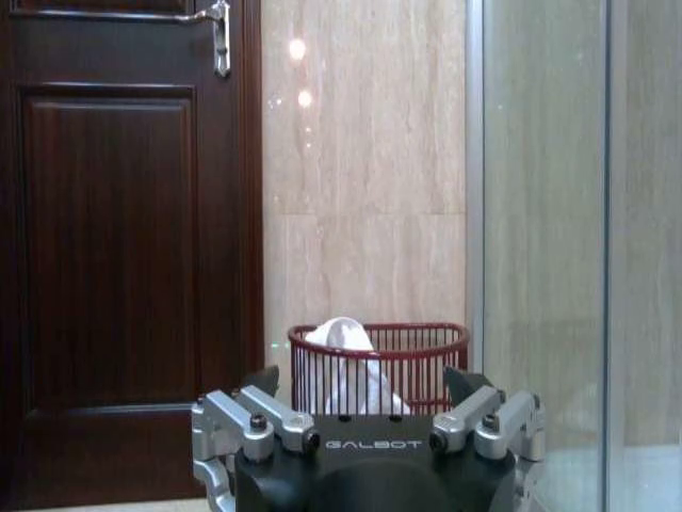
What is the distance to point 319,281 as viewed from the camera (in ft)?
2.722

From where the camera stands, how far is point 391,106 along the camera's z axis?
0.844 metres

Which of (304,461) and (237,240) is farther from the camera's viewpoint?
(237,240)

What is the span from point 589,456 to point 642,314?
0.180m

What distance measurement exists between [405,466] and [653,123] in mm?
520

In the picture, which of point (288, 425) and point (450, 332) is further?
point (450, 332)

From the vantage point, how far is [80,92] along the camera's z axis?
0.880 meters

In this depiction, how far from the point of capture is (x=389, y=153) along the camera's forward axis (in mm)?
844

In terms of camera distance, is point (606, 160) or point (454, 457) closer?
point (454, 457)

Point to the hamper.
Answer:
(383, 365)

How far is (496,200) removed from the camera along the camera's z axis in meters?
0.779

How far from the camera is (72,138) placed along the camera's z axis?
0.880m

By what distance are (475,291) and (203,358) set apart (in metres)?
0.710

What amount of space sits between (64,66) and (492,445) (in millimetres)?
1159

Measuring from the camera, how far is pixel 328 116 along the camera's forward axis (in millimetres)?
832

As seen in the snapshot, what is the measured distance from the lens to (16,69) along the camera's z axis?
2.839 ft

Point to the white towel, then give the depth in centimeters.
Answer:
(341, 335), 65.8 centimeters

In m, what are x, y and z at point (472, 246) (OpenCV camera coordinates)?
(0.307, -0.026, 0.832)

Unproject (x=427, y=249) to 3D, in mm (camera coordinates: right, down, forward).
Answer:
(204, -23, 852)
